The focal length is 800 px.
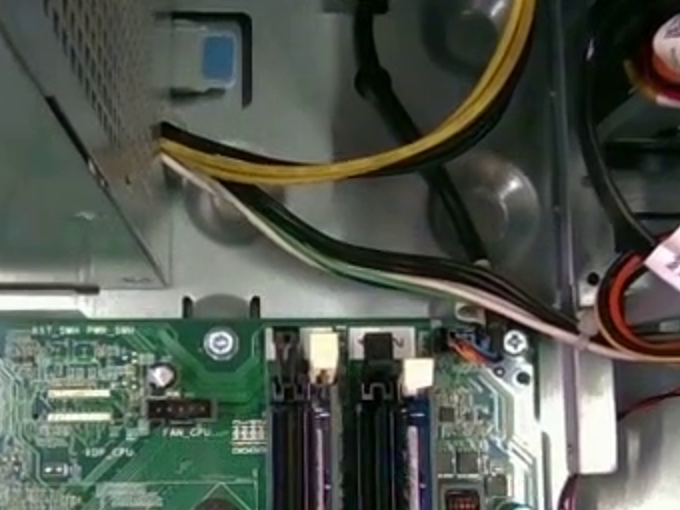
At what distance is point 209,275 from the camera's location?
205 mm

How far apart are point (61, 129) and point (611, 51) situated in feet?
0.447

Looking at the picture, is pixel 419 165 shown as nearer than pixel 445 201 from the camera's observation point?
Yes

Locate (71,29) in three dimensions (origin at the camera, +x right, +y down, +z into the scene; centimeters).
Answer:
(-3.1, -2.6, 9.1)

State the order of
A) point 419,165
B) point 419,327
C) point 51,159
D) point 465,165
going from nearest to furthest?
point 51,159
point 419,165
point 419,327
point 465,165

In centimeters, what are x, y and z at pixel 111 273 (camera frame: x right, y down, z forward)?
(-5.3, 0.4, 17.9)

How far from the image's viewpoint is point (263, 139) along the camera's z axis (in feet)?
0.706

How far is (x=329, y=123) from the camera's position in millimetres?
218

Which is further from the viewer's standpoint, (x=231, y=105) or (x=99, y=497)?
(x=231, y=105)

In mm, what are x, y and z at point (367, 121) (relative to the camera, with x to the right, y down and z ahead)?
(7, -35, 219)

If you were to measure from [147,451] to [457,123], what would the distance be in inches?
4.06

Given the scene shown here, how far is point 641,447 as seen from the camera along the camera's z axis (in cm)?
21.6

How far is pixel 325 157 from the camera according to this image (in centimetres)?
21.6

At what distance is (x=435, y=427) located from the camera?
194mm

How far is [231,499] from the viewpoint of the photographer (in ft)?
0.606

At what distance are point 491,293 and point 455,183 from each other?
37 millimetres

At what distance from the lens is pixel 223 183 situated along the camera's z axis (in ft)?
0.618

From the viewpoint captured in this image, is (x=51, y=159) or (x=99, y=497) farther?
(x=99, y=497)

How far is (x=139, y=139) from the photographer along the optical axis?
0.149 m

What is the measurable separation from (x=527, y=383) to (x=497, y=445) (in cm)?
1.7

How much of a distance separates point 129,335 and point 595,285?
0.391 ft

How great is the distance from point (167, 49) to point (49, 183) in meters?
0.102

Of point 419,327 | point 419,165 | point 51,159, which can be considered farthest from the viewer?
point 419,327
